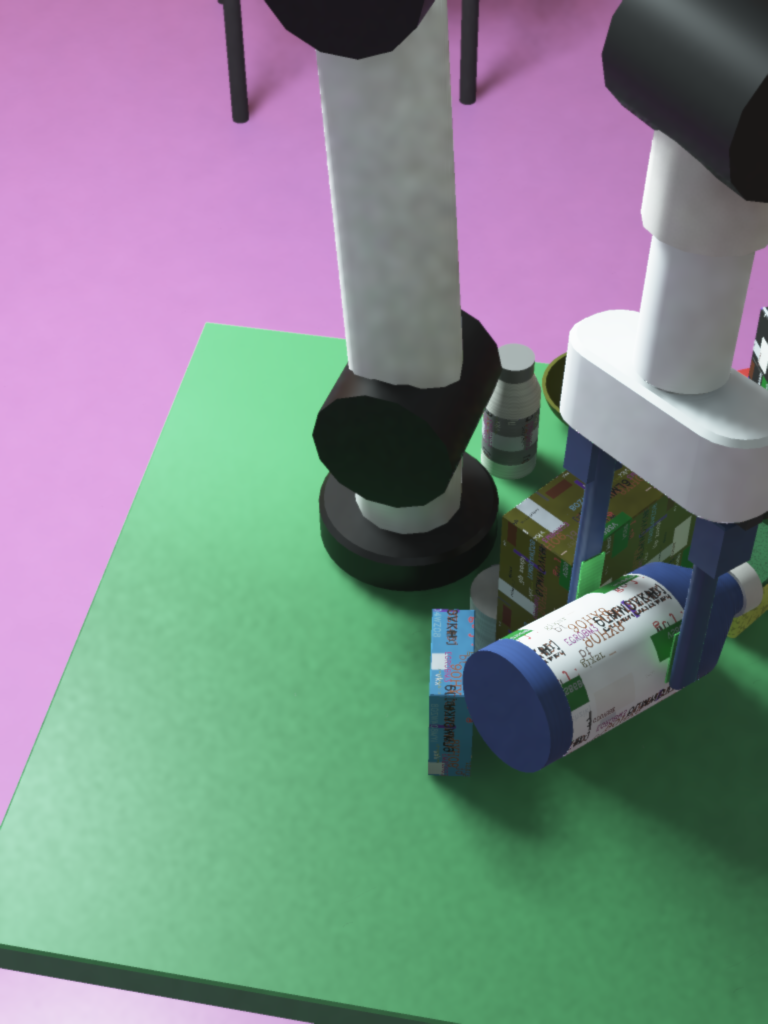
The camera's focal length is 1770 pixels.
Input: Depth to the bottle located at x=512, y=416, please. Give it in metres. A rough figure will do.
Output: 1.3 m
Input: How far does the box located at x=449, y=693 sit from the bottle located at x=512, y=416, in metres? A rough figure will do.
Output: 0.3 m
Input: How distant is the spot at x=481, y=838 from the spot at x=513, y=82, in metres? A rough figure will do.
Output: 2.1 m
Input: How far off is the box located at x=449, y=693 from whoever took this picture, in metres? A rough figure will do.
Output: 1.1 m
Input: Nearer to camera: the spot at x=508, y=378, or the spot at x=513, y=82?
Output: the spot at x=508, y=378
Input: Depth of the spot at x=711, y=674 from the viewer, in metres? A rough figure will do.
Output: 1.2 m
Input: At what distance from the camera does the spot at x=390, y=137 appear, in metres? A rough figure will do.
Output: 1.0 m
